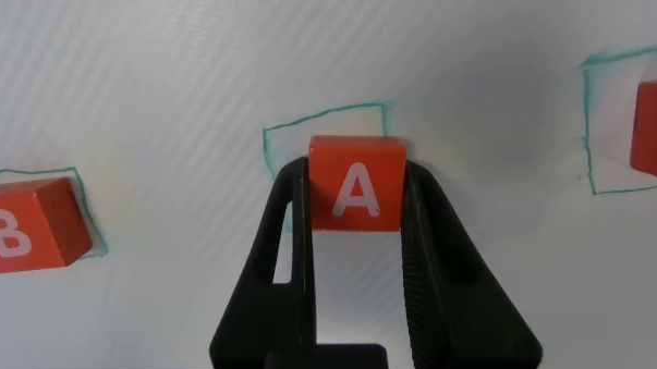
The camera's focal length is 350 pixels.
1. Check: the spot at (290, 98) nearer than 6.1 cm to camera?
No.
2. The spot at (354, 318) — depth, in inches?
5.7 in.
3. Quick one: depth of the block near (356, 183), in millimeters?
109 mm.
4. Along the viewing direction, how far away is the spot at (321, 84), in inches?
4.5 in.
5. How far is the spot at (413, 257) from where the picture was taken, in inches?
3.7 in.
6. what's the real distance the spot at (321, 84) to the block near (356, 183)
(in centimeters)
3.5 cm.
